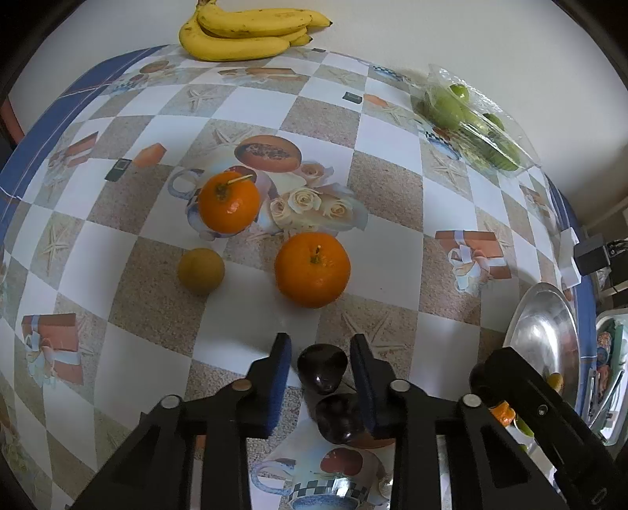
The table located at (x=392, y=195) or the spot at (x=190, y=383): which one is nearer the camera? the spot at (x=190, y=383)
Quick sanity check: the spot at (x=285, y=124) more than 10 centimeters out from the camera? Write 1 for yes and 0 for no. 1
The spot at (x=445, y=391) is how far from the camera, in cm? roughly 14.2 centimeters
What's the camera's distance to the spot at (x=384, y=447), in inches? roughly 4.8 inches
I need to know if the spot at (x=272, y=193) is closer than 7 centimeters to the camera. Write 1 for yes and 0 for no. 0
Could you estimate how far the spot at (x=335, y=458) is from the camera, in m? roughly 0.115 meters
